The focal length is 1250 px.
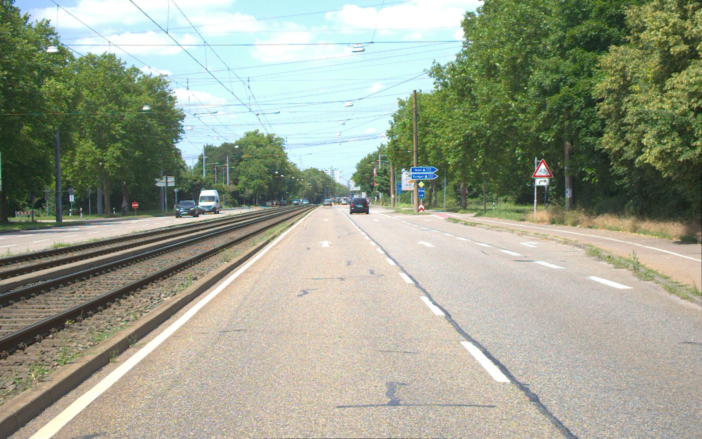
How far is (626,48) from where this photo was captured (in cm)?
4483

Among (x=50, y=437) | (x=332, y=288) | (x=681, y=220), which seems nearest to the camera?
(x=50, y=437)

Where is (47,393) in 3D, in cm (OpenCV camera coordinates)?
(-227, 133, 944)

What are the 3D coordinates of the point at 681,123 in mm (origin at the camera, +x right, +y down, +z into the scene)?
(9442, -2579, 35502)

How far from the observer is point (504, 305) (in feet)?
62.3

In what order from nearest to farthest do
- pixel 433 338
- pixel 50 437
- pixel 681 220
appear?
1. pixel 50 437
2. pixel 433 338
3. pixel 681 220

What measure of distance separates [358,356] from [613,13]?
4293cm

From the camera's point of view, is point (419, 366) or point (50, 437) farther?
point (419, 366)

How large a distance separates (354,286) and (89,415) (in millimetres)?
13764

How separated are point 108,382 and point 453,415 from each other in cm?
317

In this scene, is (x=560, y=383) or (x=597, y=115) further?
(x=597, y=115)

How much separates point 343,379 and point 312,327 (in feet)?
14.6

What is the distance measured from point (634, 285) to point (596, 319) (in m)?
6.60

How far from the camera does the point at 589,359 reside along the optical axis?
12690 mm

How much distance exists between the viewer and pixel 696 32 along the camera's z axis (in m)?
38.6

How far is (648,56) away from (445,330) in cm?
3235

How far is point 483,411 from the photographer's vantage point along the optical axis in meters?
9.39

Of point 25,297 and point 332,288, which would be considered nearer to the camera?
point 25,297

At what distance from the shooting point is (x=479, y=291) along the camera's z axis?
2164 centimetres

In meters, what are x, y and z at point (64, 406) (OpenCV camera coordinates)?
(-2.12, 1.42, 9.35)

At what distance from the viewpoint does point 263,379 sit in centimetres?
1113

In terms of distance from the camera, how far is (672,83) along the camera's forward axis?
131 ft

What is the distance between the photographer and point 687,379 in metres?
11.2
